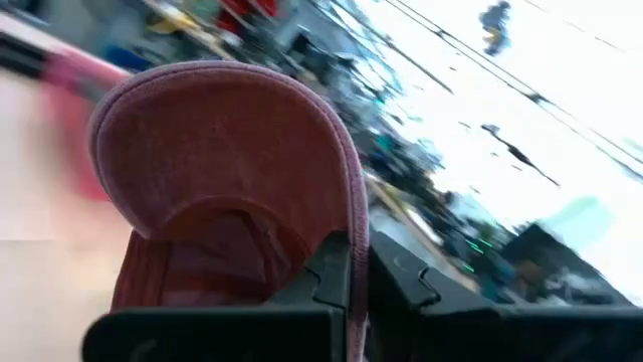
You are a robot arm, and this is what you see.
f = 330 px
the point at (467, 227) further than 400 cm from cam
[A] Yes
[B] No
[B]
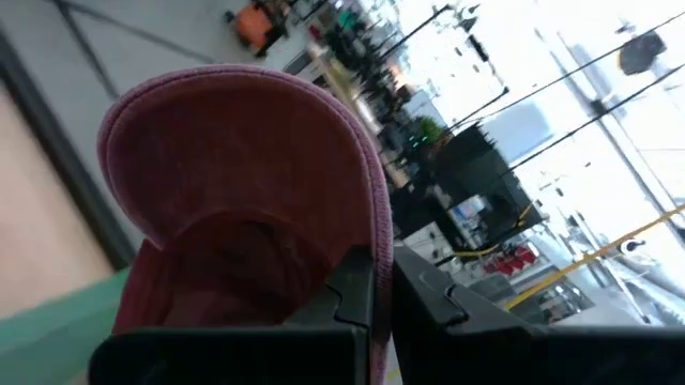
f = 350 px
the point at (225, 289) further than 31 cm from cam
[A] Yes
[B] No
[B]
